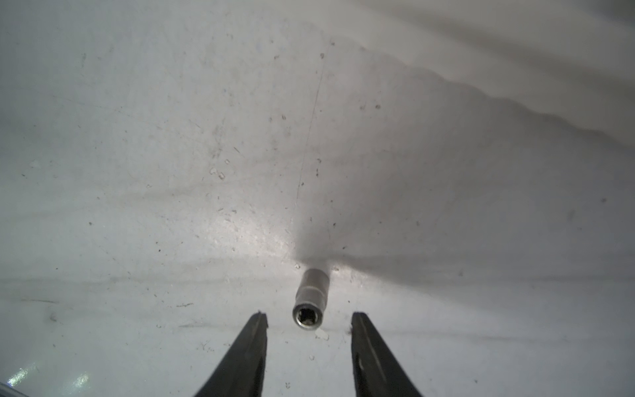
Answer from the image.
the steel socket at pixel 311,302 observed depth (cm): 10.0
sideways and up-down fingertip shift to the steel socket at pixel 311,302 (cm): 0.0 right, then 0.4 up
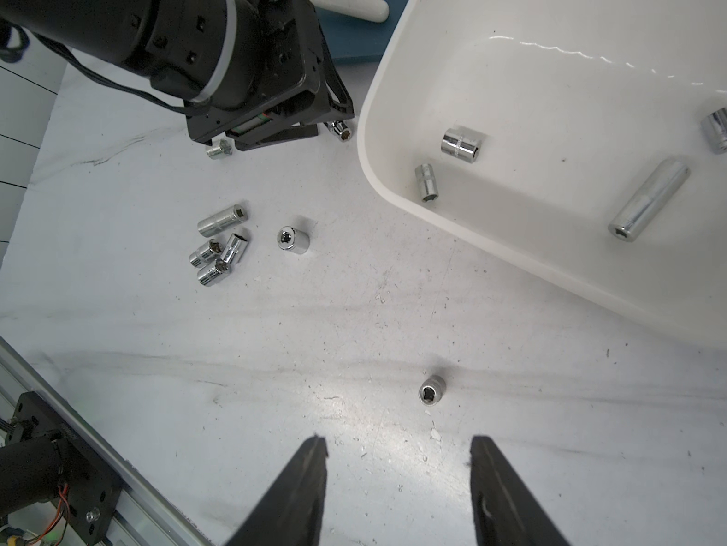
the upright socket at pixel 432,390 observed depth (cm): 21.4
